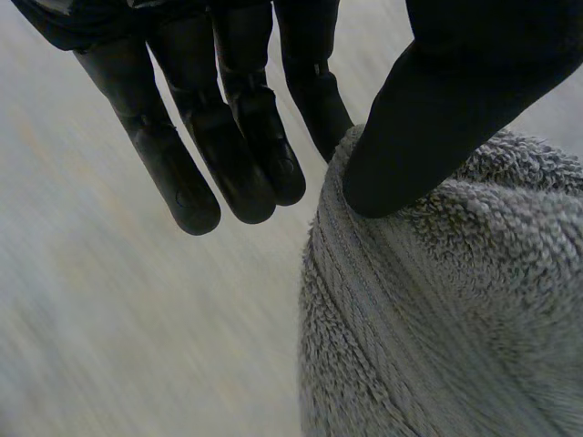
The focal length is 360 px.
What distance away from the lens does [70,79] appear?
1.677 ft

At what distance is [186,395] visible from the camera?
1.588 ft

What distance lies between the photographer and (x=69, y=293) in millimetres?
478

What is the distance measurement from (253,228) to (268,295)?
0.100 m

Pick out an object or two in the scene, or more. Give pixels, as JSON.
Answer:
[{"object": "terry towel", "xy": [438, 310]}]

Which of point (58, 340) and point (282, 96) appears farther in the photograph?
point (282, 96)

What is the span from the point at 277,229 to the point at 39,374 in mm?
366

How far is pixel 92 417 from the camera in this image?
46.4 cm

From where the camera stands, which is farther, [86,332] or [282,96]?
[282,96]

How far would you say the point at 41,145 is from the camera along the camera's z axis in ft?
1.622

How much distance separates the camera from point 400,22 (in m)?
0.606

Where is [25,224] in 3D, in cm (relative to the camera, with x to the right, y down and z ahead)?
(-36.2, 0.4, 47.9)

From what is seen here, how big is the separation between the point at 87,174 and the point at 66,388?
28.7cm

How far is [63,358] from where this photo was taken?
0.467 metres

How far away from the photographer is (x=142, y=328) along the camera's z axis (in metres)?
0.486

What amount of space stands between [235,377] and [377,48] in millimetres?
561

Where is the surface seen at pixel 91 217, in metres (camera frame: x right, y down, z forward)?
(-0.279, -0.006, 0.493)
